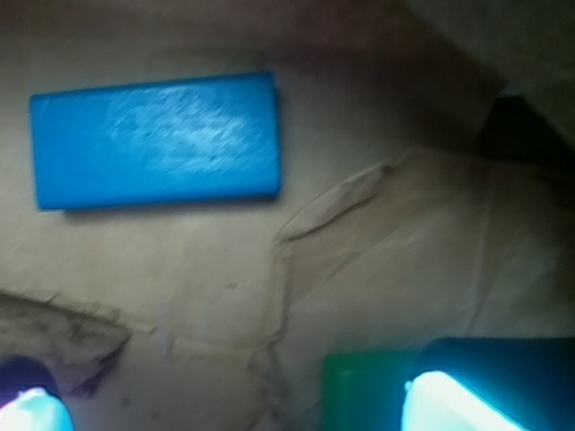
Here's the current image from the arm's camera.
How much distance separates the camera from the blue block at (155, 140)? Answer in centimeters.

10.7

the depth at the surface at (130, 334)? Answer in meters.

0.119

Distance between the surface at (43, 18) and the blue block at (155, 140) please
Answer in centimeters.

4.9

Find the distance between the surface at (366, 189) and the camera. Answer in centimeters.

12.6

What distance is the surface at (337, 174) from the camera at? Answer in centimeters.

12.6

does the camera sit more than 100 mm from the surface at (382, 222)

yep

